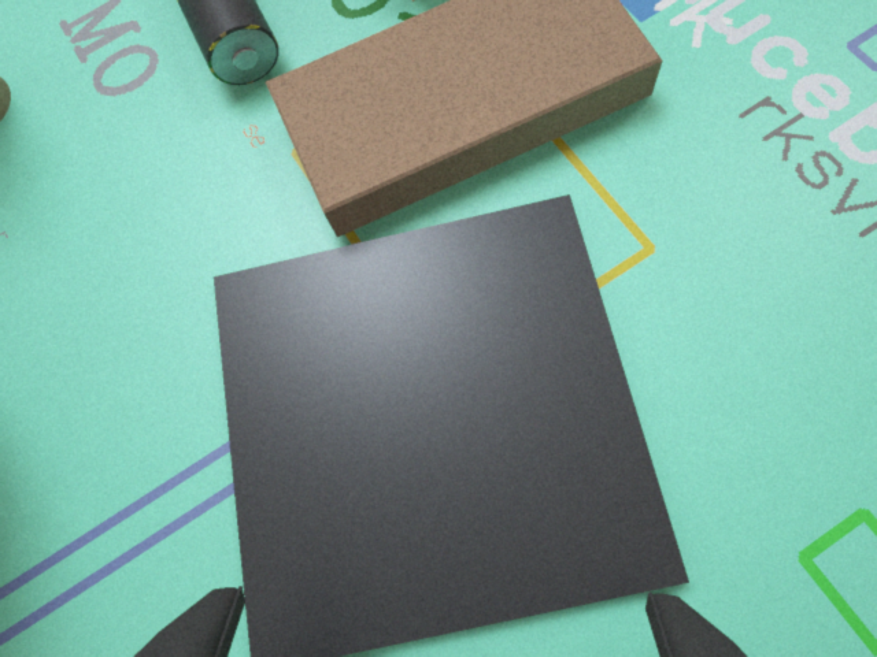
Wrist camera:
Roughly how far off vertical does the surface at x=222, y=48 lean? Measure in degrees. 1
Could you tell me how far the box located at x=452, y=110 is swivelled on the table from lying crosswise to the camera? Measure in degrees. 24
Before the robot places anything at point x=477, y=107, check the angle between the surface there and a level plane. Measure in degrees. 0
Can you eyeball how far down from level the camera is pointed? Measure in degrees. 71
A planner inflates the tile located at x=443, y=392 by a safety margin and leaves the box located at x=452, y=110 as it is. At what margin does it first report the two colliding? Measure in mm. 4
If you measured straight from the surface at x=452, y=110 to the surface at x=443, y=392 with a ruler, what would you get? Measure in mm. 73
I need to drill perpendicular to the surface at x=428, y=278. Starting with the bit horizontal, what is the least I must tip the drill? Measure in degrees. 90
